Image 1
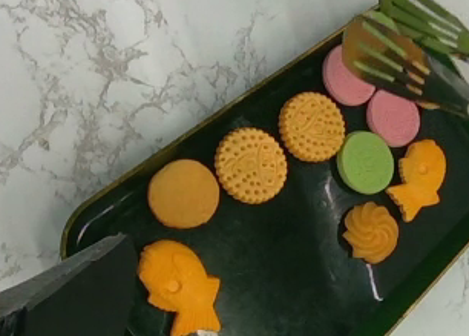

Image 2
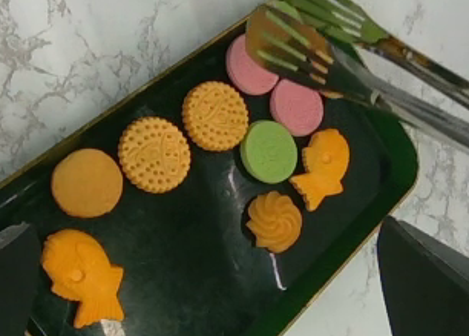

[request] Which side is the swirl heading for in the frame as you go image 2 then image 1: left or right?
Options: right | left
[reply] right
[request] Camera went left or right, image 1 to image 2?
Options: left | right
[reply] right
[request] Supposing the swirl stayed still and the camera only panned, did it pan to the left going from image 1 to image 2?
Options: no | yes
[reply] no
